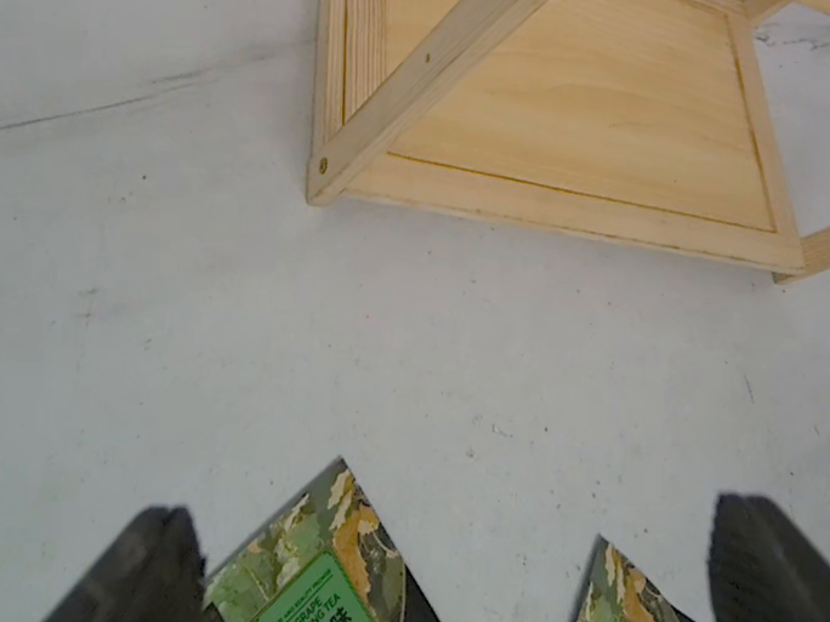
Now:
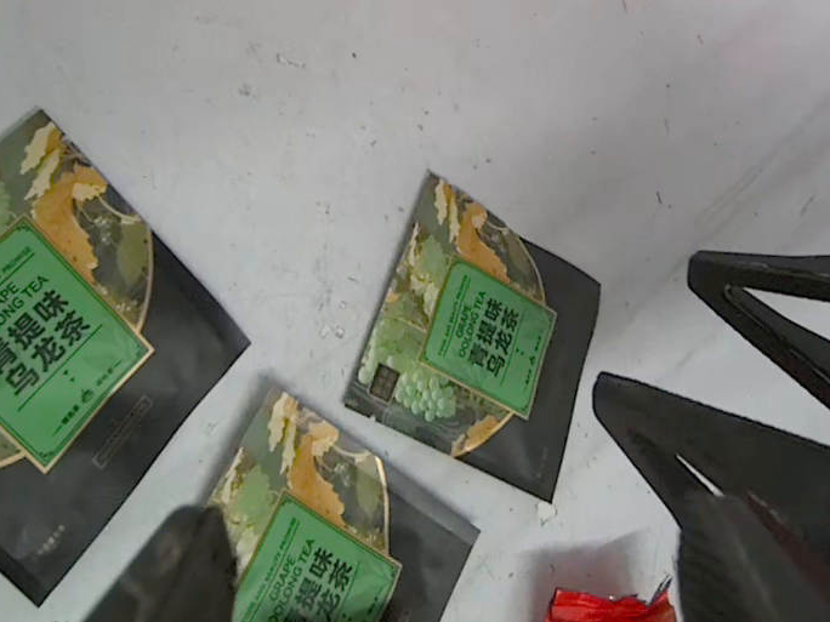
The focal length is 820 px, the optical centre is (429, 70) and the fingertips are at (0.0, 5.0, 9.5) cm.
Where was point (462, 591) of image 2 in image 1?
out of view
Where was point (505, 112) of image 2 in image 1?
[658, 487]
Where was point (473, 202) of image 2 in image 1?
[634, 568]
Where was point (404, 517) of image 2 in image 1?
out of view
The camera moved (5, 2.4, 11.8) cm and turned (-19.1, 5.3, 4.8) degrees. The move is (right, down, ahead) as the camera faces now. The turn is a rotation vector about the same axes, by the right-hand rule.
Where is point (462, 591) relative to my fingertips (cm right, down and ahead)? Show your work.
Match in image 1: out of view, so can't triangulate
Estimated depth ≈ 27.1 cm
Right of the camera ≈ 1.1 cm
Down from the camera ≈ 16.2 cm
From the fingertips = (right, down, depth) − fingertips = (1.1, 16.2, 27.1) − (0.0, 5.0, 9.5) = (1.1, 11.2, 17.6) cm
Between the fingers? no
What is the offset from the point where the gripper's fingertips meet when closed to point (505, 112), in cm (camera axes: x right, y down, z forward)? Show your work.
Match in image 1: (658, 487)
Lens distortion: small
Corrected for the turn = (658, 487) rotated by (19.1, -5.3, -4.8) degrees = (579, 164)
Disparity in x = 579 − 505 = 74 px
Pixels from centre = 579 − 429 = 150 px
Depth = (focal length × move right − pixels from centre × move ahead) / disparity = (820 × 5 − 150 × 11.8) / 74 = (4100 − 1770) / 74 = 2330 / 74 = 31.5 cm
Right of the camera = (x − centre x) × depth / focal length = (505 − 429) × 31.5 / 820 = 2.9 cm
Down from the camera = (y − centre y) × depth / focal length = (112 − 70) × 31.5 / 820 = 1.6 cm
From the fingertips = (right, down, depth) − fingertips = (2.9, 1.6, 31.5) − (0.0, 5.0, 9.5) = (2.9, -3.4, 22.0) cm
Between the fingers? no
